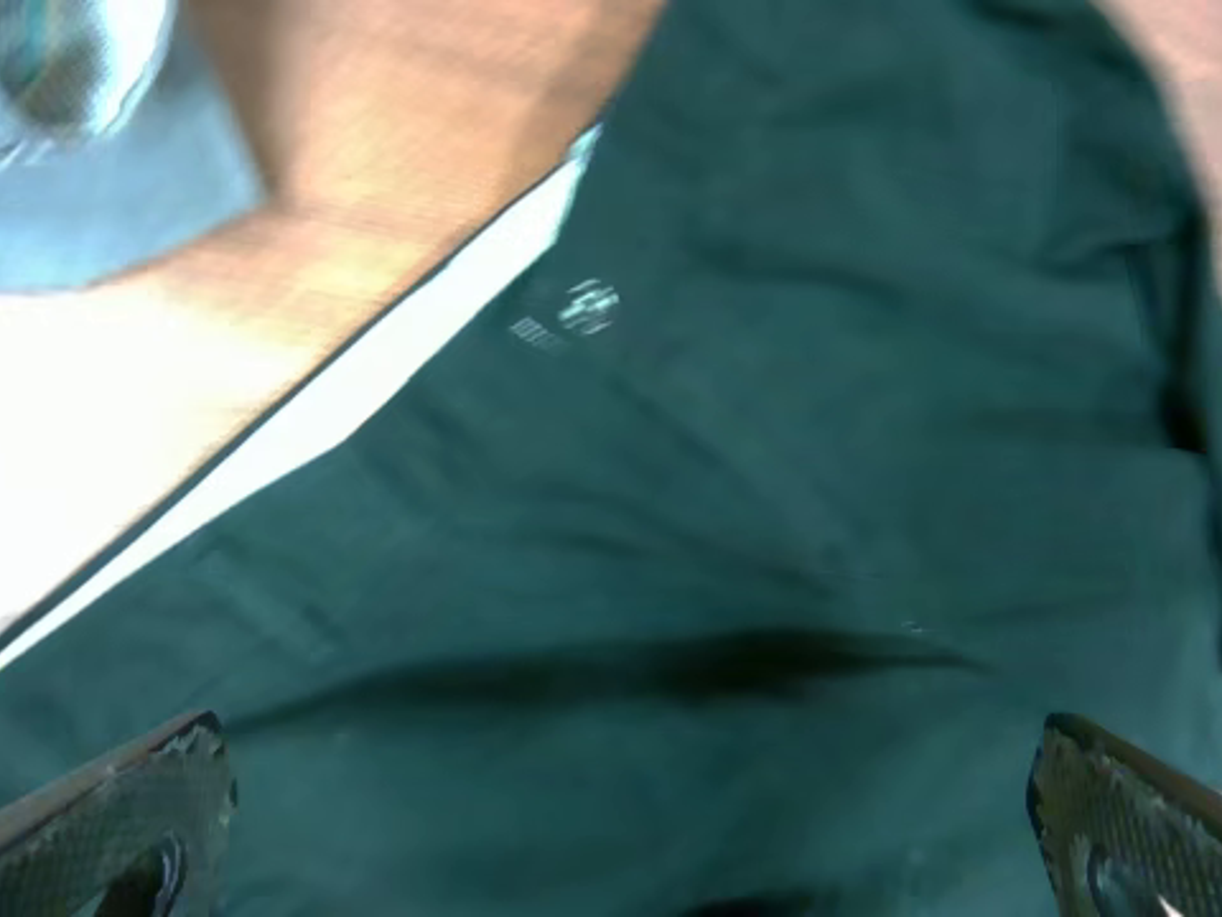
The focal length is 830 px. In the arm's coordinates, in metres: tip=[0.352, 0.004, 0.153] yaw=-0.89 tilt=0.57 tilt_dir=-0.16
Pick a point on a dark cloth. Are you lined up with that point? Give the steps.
Dark cloth: at (836, 487)
Spot straight below the gripper: (391, 529)
Error right in the image: about 0.167 m
Error up in the image: about 0.006 m
Image right, in the arm's axes = (cos(yaw), sin(yaw)) = (cos(-0.89), sin(-0.89)) = (0.629, -0.777)
Image up, in the arm's axes = (-sin(yaw), cos(yaw)) = (0.777, 0.629)
Move = error right * image right + error up * image up = 0.167 * (0.629, -0.777) + 0.006 * (0.777, 0.629) = (0.110, -0.126) m
Goal = tip + move = (0.352, 0.004) + (0.110, -0.126) = (0.462, -0.122) m
Length of the move = sqrt(0.110^2 + (-0.126)^2) = 0.167 m
Lined up (within 0.02 m)? 0.167 >= 0.02, so no
